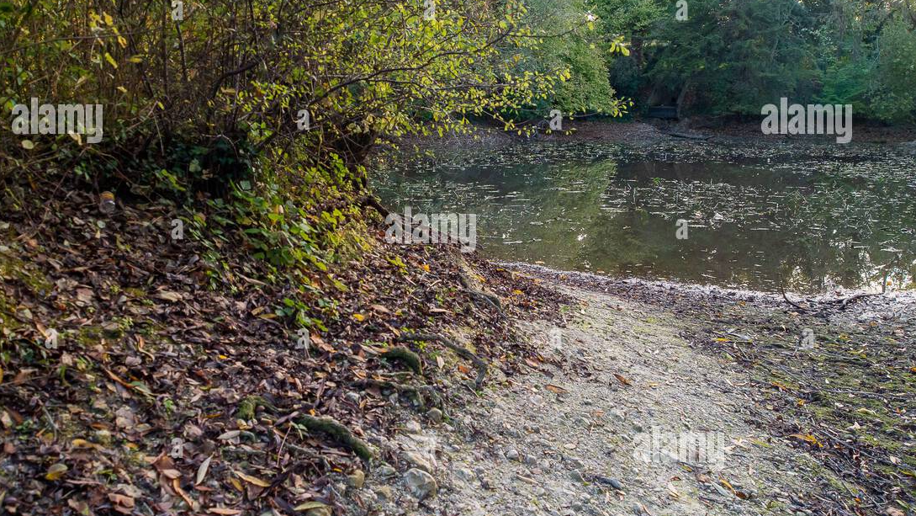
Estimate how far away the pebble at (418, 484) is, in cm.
404.7
